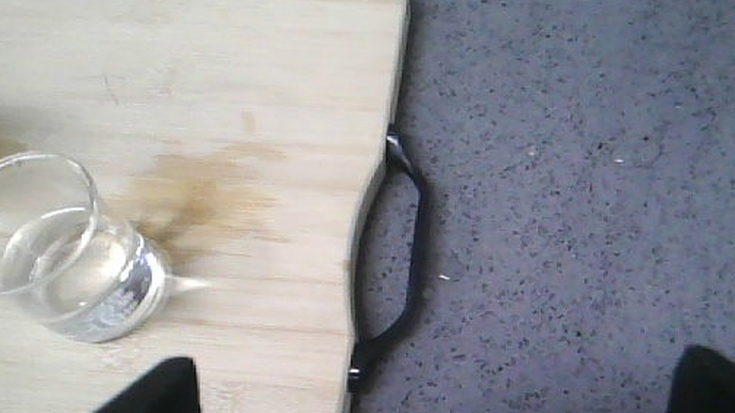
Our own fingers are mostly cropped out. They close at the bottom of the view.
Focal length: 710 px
the depth at the black handle? Measure in metres. No need to be exact.
From the viewpoint of this photo, the black handle is 0.26m away.

In this picture, the black handle is left of the gripper or right?
With respect to the fingers, the black handle is located on the left.

